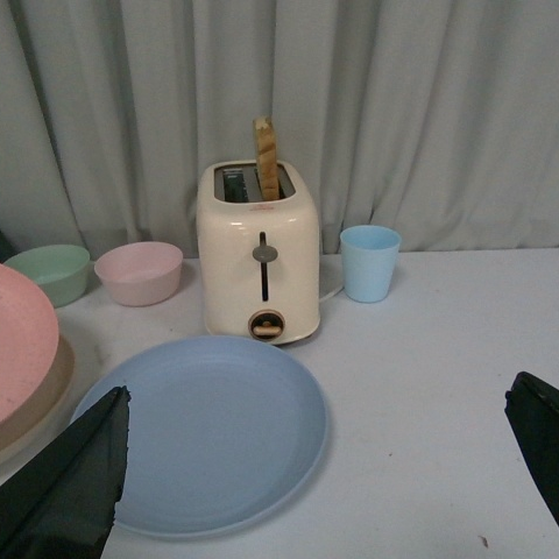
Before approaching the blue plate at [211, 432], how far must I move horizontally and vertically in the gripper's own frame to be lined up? Left by 56 millimeters / down by 260 millimeters
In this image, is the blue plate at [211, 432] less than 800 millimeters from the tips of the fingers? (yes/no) Yes
